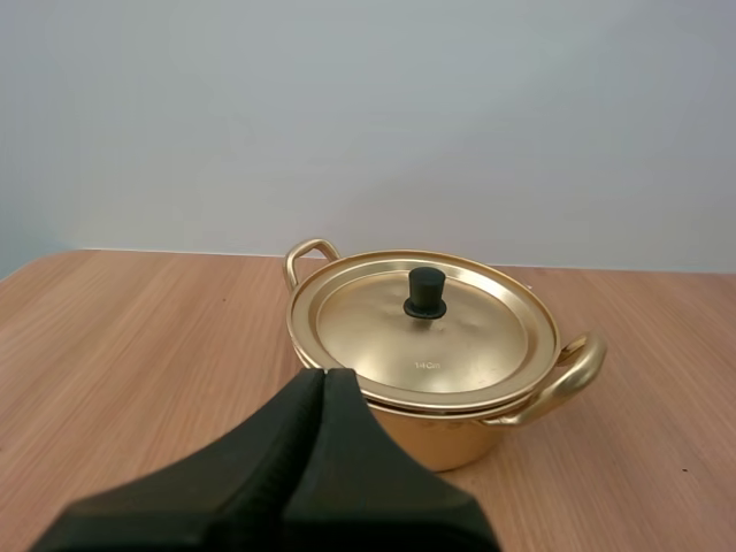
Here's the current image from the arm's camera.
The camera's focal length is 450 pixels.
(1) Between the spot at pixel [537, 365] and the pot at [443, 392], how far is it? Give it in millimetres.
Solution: 60 millimetres.
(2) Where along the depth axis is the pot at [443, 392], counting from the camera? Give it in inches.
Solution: 8.8 inches.
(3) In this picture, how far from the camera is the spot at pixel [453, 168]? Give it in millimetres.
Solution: 454 millimetres.
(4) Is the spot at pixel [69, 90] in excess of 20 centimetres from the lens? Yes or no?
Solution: Yes.
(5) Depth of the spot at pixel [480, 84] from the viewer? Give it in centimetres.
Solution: 41.4 centimetres.
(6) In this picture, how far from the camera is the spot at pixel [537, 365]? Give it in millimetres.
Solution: 245 millimetres.
